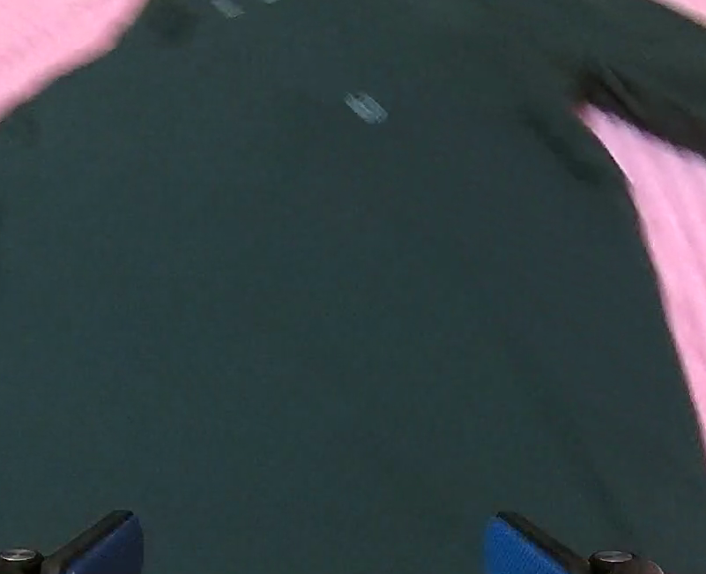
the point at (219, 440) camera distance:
37.4 cm
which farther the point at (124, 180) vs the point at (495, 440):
the point at (124, 180)
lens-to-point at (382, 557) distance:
32.7 cm
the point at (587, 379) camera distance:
34.5 cm
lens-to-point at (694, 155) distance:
38.7 cm
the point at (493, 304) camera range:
37.5 cm
